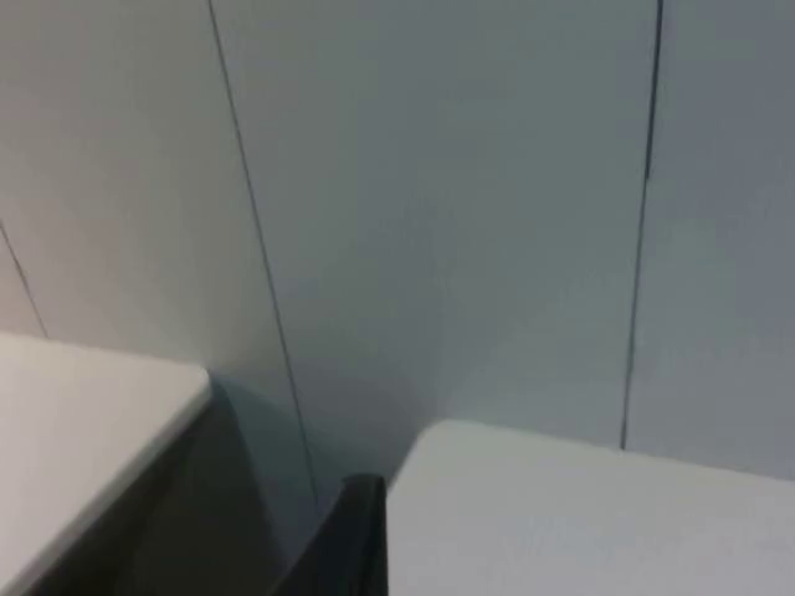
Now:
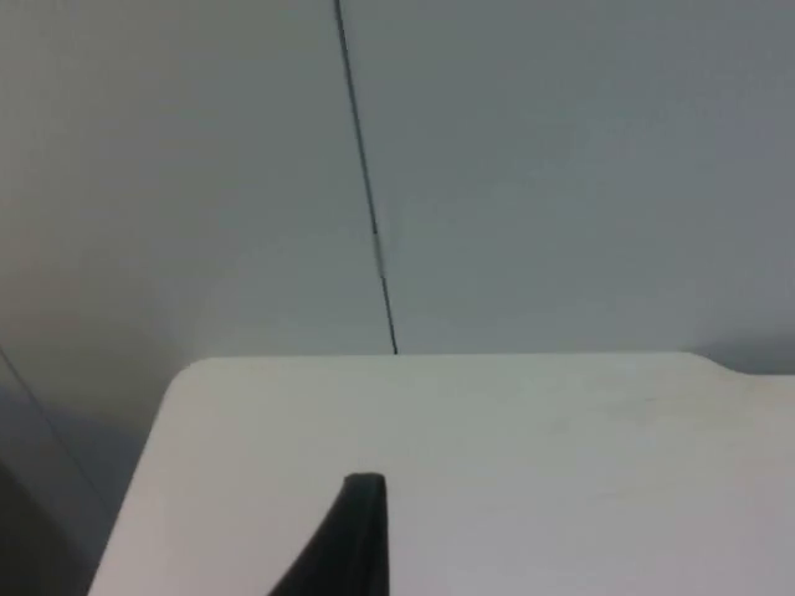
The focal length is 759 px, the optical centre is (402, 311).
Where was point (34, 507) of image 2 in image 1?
[267, 526]
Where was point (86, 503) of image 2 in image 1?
[310, 533]
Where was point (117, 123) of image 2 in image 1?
[443, 218]
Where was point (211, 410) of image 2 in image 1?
[452, 464]
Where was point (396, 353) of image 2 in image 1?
[624, 447]
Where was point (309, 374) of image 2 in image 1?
[539, 452]
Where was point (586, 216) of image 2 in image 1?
out of view
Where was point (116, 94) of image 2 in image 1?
[449, 197]
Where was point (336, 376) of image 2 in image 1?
[562, 459]
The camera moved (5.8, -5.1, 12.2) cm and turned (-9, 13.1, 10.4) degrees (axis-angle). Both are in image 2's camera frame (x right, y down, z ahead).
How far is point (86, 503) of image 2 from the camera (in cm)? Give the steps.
Match in image 1: (310, 533)
Lens distortion: small
Without the rotation = (310, 533) rotated by (9, -13.1, -10.4) degrees = (165, 445)
Disparity in x = 165 - 86 = 79 px
Pixels from centre = 165 - 402 = -237 px
Depth = (focal length · move right - pixels from centre · move ahead) / disparity = (759 · 5.8 - (-237) · 12.2) / 79 = (4402.2 - (-2891.4)) / 79 = 7293.6 / 79 = 92.3 cm
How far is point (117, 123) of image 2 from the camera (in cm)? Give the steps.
Match in image 1: (443, 218)
Lens distortion: small
Without the rotation = (443, 218) rotated by (9, -13.1, -10.4) degrees = (237, 101)
Disparity in x = 237 - 117 = 120 px
Pixels from centre = 237 - 402 = -165 px
Depth = (focal length · move right - pixels from centre · move ahead) / disparity = (759 · 5.8 - (-165) · 12.2) / 120 = (4402.2 - (-2013)) / 120 = 6415.2 / 120 = 53.5 cm
